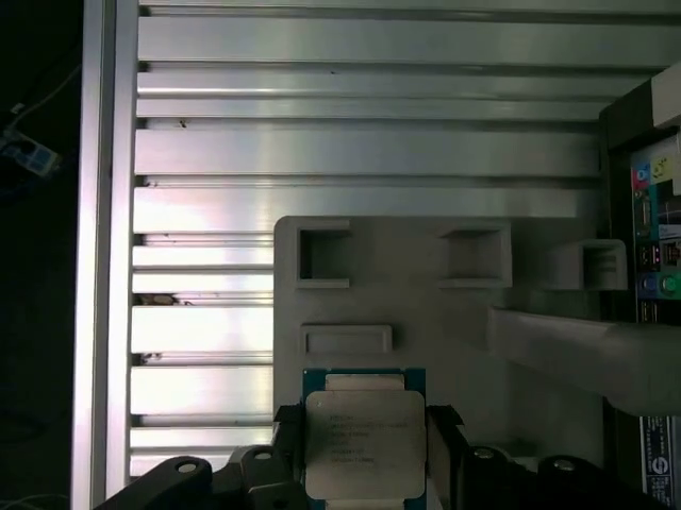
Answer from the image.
Operator: Need to know if the grey fixture plate at 426,319 is further from the camera than the cpu at 365,441.
Robot: yes
Operator: Find the distance between the point at 630,354 and the camera.
Robot: Looks like 14.2 centimetres.
Operator: Which of the two, the point at 117,147 or the point at 31,260, is further from the camera?
Robot: The point at 31,260, by depth.
Operator: How much distance separates the camera from the point at 122,317?
Robot: It's about 27.7 centimetres away.
